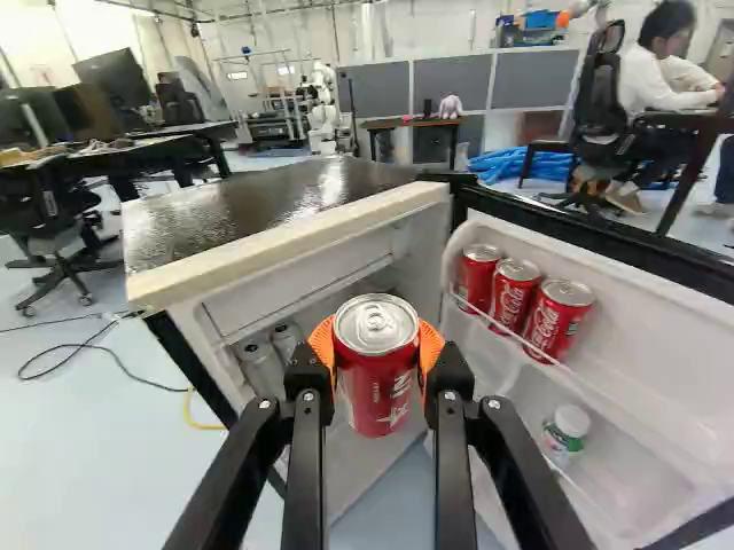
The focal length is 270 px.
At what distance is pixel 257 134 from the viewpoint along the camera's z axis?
18.109 ft

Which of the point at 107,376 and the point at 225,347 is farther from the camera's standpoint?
the point at 107,376

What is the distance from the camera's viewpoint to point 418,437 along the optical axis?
87.4 centimetres

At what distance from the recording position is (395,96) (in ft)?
10.40

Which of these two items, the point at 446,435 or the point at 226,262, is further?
the point at 226,262

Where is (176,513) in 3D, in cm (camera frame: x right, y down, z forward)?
(-55.9, 63.0, 73.6)

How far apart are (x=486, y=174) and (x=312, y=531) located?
3558mm

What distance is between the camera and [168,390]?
1075 mm

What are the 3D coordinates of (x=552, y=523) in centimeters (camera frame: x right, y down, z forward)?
(5.2, 7.1, 8.0)

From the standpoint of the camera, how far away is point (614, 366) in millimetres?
310

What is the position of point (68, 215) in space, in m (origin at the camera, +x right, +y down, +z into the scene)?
(-1.703, -0.388, 1.454)

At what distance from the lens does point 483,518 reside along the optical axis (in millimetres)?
715

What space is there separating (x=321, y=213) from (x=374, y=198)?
0.09 meters

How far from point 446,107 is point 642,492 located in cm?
327.0

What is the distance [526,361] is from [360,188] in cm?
36.1

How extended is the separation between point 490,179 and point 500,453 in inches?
133.57

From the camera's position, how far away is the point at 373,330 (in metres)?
0.17

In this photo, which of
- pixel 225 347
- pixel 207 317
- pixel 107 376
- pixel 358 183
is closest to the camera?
pixel 207 317

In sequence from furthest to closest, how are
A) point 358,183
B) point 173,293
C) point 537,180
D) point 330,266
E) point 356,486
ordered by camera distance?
point 537,180 > point 356,486 > point 358,183 > point 330,266 > point 173,293

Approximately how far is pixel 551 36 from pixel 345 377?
14.738 feet

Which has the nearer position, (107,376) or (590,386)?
(590,386)

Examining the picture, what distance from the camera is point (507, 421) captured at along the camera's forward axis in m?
0.11

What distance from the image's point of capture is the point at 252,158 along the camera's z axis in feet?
16.82
